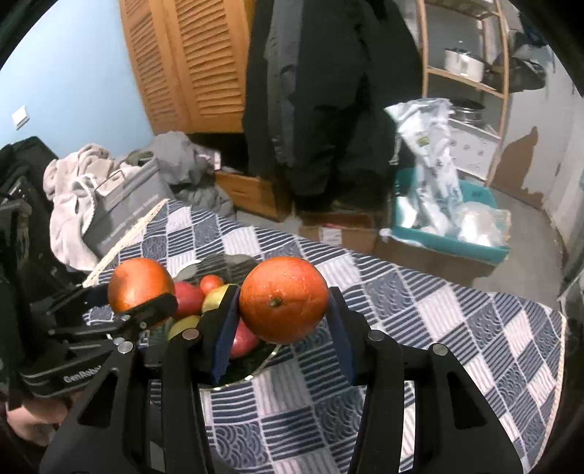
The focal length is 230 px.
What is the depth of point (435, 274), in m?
0.500
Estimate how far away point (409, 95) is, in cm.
45.9
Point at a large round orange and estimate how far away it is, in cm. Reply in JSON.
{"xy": [284, 293], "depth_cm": 9.6}
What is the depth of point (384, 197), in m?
0.622
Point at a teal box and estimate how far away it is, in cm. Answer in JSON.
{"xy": [404, 177], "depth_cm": 57.2}
